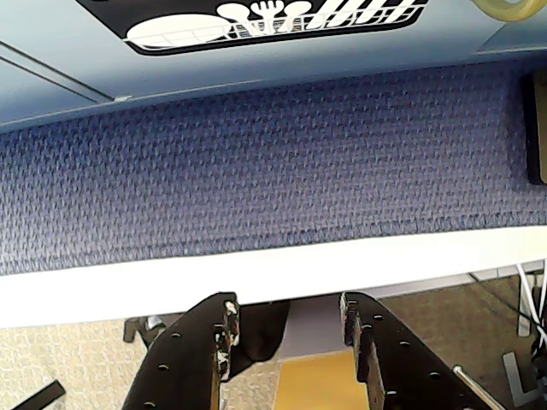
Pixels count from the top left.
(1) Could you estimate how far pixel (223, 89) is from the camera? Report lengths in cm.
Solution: 27.4 cm
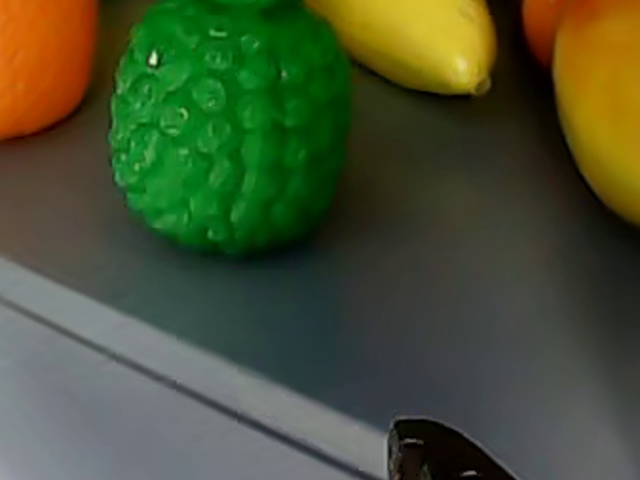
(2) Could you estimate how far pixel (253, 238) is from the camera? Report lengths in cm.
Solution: 21.1 cm
